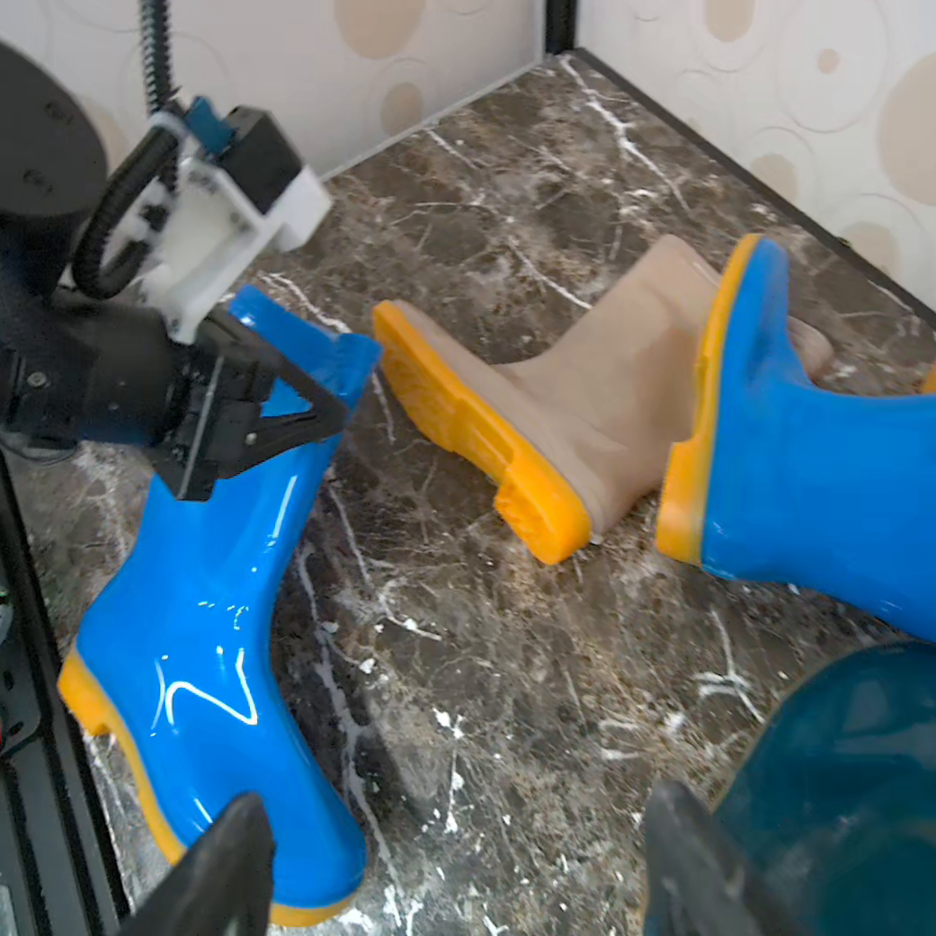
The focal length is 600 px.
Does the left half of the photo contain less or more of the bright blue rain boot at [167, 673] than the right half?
more
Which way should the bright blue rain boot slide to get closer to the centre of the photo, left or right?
right
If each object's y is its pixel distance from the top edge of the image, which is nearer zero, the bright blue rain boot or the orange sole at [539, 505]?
the orange sole
